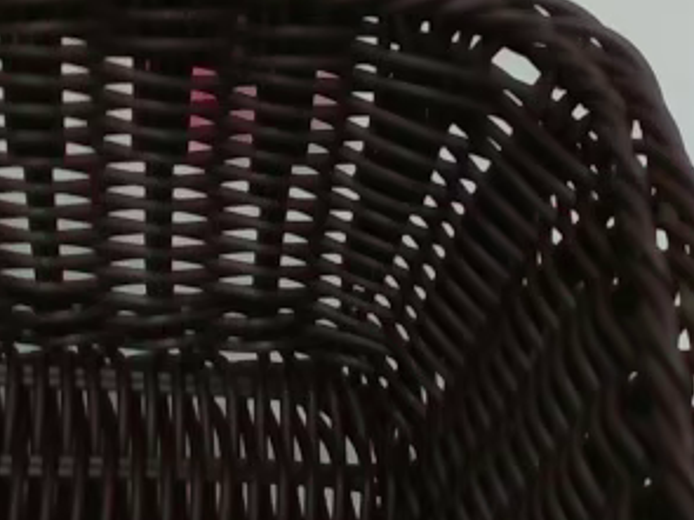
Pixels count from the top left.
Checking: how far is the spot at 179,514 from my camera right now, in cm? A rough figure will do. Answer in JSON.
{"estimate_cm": 35}

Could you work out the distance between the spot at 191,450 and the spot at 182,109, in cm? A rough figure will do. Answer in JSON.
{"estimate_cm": 9}

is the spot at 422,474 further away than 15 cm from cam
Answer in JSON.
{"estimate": true}

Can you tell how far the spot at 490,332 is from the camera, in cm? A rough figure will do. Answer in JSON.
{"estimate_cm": 33}

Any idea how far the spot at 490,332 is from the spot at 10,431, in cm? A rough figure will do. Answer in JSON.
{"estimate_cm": 12}

